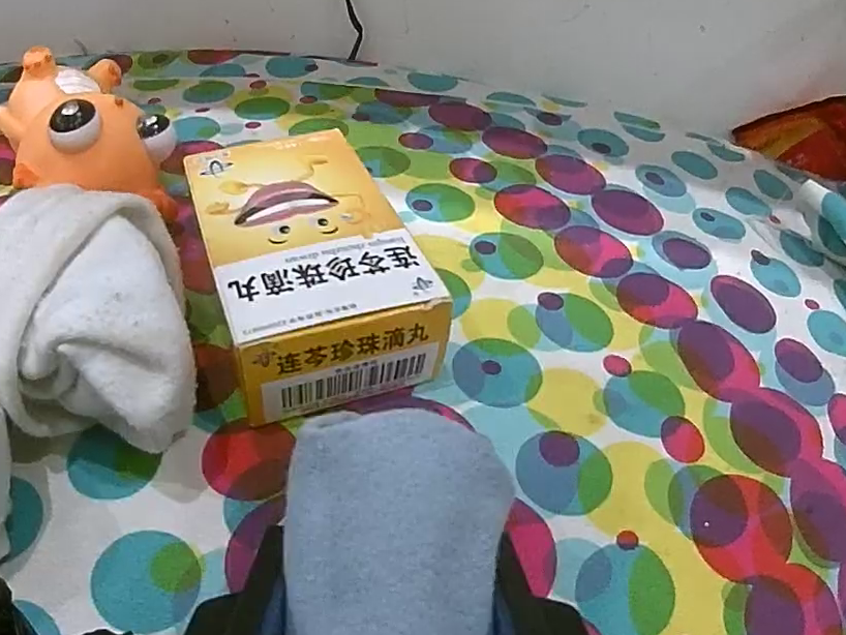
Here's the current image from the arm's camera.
Q1. If the wrist camera were rolled a half turn about its viewing axis before the shot, which side of the light blue sock at 396,594 would the orange toy appear on, right or left?
A1. Right.

Q2. Which one, the light blue sock at 396,594 or the orange toy, is not the rightmost of the two?
A2. The orange toy.

